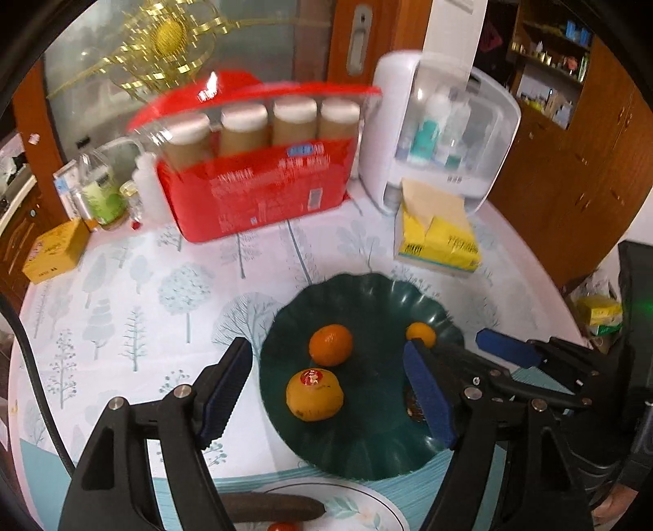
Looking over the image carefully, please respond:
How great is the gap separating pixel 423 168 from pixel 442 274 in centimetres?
16.9

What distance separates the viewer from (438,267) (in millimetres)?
362

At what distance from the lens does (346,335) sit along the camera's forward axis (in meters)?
0.251

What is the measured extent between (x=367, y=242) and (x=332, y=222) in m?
0.069

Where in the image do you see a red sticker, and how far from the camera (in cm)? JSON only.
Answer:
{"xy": [312, 377], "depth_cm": 20.8}

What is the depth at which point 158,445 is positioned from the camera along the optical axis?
0.181m

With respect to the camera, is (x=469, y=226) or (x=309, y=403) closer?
(x=309, y=403)

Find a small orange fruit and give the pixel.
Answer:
(421, 334)

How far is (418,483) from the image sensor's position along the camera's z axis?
0.188 m

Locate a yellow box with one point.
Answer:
(55, 251)

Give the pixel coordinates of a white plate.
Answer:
[347,507]

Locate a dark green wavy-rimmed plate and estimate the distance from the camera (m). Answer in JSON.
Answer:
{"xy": [359, 454], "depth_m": 0.201}

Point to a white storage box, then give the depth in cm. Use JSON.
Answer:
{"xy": [445, 135], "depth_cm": 36.3}

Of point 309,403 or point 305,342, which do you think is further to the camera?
point 305,342

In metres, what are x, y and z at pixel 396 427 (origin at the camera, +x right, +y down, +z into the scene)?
(0.076, 0.160, 0.225)

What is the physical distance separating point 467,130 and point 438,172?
16.1 centimetres

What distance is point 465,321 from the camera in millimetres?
317

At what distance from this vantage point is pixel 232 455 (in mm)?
195

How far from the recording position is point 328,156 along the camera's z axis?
31.8cm

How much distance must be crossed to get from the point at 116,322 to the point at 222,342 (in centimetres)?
17.2

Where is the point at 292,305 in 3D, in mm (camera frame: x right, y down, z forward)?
(-37, 33, 282)

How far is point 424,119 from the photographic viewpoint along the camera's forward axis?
37.8 cm

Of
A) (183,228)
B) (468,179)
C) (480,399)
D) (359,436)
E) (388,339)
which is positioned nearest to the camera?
(480,399)
